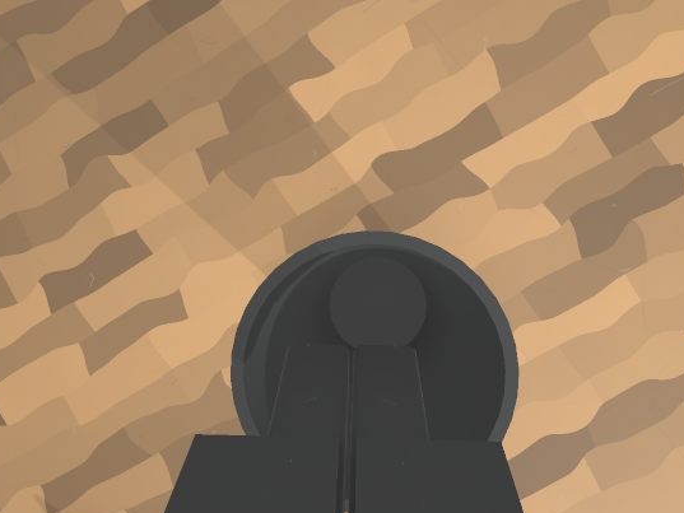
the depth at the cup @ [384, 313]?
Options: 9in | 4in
9in

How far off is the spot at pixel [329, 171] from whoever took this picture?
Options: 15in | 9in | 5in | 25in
9in

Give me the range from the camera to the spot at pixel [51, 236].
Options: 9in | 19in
9in

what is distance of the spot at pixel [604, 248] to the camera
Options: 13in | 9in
9in

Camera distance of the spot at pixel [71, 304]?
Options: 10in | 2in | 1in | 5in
10in

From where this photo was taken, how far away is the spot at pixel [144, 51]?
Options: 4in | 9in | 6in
9in

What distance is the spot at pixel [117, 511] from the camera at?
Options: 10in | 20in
10in

